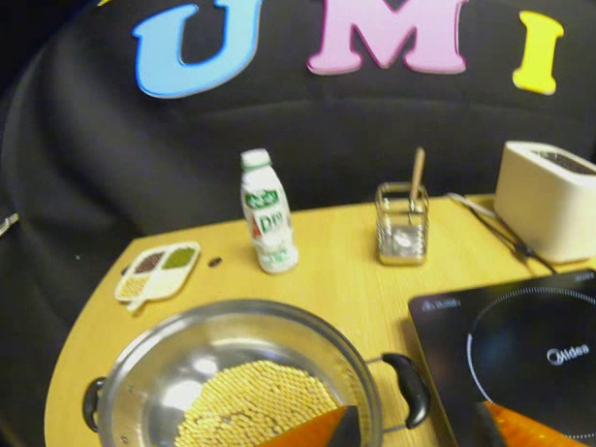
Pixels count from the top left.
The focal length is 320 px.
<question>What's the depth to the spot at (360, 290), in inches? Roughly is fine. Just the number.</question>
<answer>16</answer>
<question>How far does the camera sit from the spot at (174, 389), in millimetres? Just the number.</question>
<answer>285</answer>
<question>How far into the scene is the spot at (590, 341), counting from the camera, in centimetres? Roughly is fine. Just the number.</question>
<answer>17</answer>
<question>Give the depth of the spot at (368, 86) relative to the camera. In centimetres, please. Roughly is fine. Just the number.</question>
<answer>63</answer>
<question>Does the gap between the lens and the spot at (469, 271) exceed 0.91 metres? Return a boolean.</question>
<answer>false</answer>
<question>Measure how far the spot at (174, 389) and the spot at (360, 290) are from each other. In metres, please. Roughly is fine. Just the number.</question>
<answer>0.28</answer>
